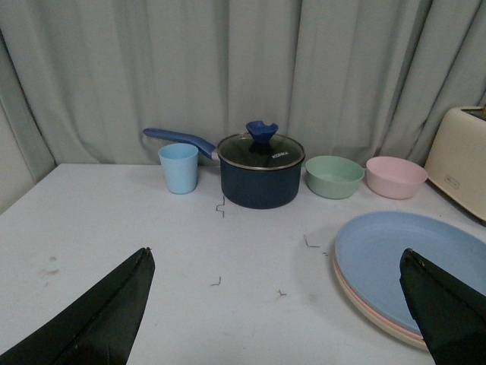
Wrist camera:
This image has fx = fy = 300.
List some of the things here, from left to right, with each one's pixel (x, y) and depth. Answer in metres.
gray curtain: [24, 150], 0.611 m
light blue cup: [178, 161], 0.563 m
glass pot lid: [242, 150], 0.568 m
dark blue saucepan: [260, 167], 0.519 m
green bowl: [327, 176], 0.673 m
gray curtain: [358, 80], 0.592 m
blue plate: [369, 249], 0.463 m
pink bowl: [389, 177], 0.671 m
beige toaster: [456, 163], 0.583 m

